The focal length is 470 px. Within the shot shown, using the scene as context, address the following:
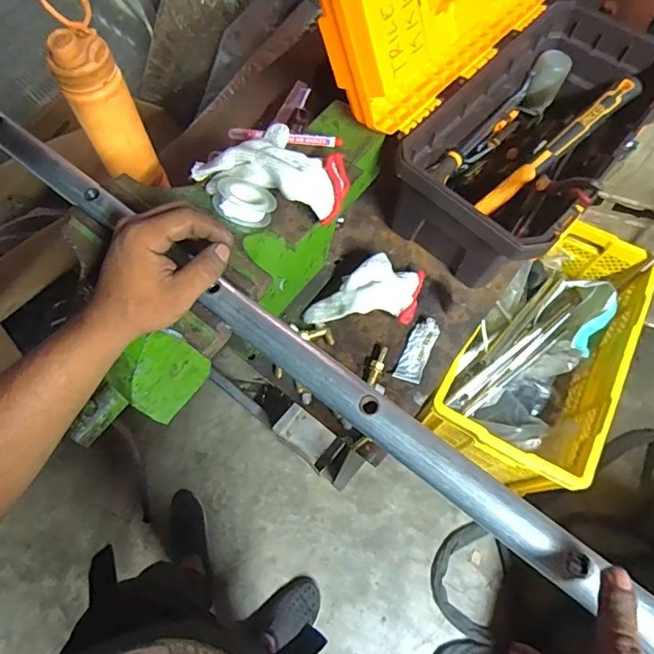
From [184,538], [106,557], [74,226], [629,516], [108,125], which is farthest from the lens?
[629,516]

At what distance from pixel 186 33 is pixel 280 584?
61.59 inches

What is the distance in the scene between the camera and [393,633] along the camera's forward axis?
117.9cm

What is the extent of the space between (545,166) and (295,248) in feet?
1.22

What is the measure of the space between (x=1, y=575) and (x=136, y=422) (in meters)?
0.45

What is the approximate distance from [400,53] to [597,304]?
2.988 feet

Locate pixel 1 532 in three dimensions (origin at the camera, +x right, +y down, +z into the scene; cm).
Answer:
(-79.8, 50.0, 114.6)

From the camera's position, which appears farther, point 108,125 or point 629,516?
point 629,516

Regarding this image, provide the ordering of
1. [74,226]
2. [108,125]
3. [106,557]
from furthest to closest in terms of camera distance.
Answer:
[106,557]
[108,125]
[74,226]

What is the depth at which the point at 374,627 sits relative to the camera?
1179mm

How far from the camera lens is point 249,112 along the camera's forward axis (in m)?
0.78

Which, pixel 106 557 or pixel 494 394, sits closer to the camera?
pixel 106 557

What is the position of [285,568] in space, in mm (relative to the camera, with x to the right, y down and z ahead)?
(-108, 592, 1208)

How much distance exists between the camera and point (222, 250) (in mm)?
369

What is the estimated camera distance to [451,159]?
65.7 centimetres

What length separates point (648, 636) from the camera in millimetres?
313

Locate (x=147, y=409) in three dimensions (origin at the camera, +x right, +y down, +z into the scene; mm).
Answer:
(-186, 83, 484)

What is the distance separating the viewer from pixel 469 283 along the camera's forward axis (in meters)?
0.66

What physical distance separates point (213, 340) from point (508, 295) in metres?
1.08

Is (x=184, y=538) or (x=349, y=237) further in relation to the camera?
(x=184, y=538)

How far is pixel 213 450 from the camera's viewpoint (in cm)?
128.6

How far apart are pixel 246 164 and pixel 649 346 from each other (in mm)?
1458

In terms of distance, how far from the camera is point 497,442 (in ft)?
3.48
